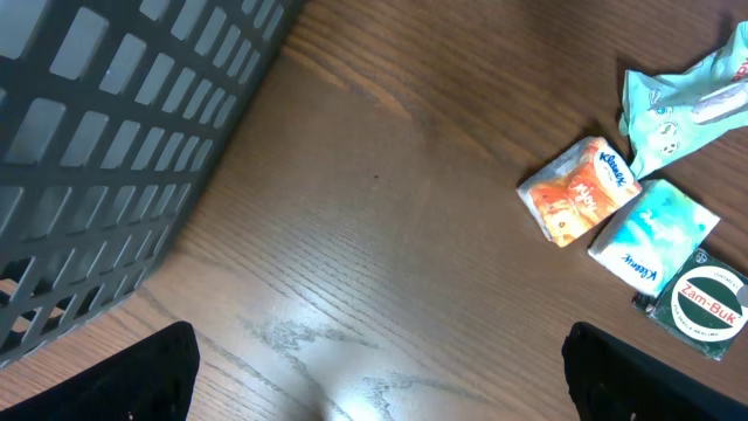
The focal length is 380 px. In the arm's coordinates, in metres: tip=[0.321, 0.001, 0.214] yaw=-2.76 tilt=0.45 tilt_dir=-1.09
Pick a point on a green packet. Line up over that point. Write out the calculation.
Green packet: at (699, 311)
Going straight down, the gripper lands at: (387, 251)
Error right in the picture ~ 0.231 m
Error up in the picture ~ -0.038 m
Picture right, in the arm's axes = (cos(yaw), sin(yaw)) = (cos(-2.76), sin(-2.76)) = (-0.928, -0.372)
Picture up, in the arm's axes = (-sin(yaw), cos(yaw)) = (0.372, -0.928)
Move = error right * picture right + error up * picture up = 0.231 * (-0.928, -0.372) + (-0.038) * (0.372, -0.928) = (-0.229, -0.051) m
New position = tip + move = (0.321, 0.001) + (-0.229, -0.051) = (0.092, -0.050) m
Length of the move = sqrt((-0.229)**2 + (-0.051)**2) = 0.235 m
Lined up before moving (within 0.02 m)? 0.235 >= 0.02, so no
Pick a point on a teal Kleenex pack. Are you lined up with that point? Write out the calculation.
Teal Kleenex pack: at (656, 232)
Going straight down, the gripper lands at: (387, 251)
Error right in the picture ~ 0.195 m
Error up in the picture ~ 0.021 m
Picture right, in the arm's axes = (cos(yaw), sin(yaw)) = (cos(-2.76), sin(-2.76)) = (-0.928, -0.372)
Picture up, in the arm's axes = (-sin(yaw), cos(yaw)) = (0.372, -0.928)
Move = error right * picture right + error up * picture up = 0.195 * (-0.928, -0.372) + 0.021 * (0.372, -0.928) = (-0.173, -0.092) m
New position = tip + move = (0.321, 0.001) + (-0.173, -0.092) = (0.148, -0.091) m
Length of the move = sqrt((-0.173)**2 + (-0.092)**2) = 0.196 m
Lined up (within 0.02 m)? 0.196 >= 0.02, so no
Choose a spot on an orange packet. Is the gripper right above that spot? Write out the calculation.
Orange packet: at (582, 186)
Going straight down, the gripper lands at: (387, 251)
Error right in the picture ~ 0.140 m
Error up in the picture ~ 0.054 m
Picture right, in the arm's axes = (cos(yaw), sin(yaw)) = (cos(-2.76), sin(-2.76)) = (-0.928, -0.372)
Picture up, in the arm's axes = (-sin(yaw), cos(yaw)) = (0.372, -0.928)
Move = error right * picture right + error up * picture up = 0.140 * (-0.928, -0.372) + 0.054 * (0.372, -0.928) = (-0.110, -0.102) m
New position = tip + move = (0.321, 0.001) + (-0.110, -0.102) = (0.211, -0.101) m
Length of the move = sqrt((-0.110)**2 + (-0.102)**2) = 0.150 m
Lined up (within 0.02 m)? 0.150 >= 0.02, so no
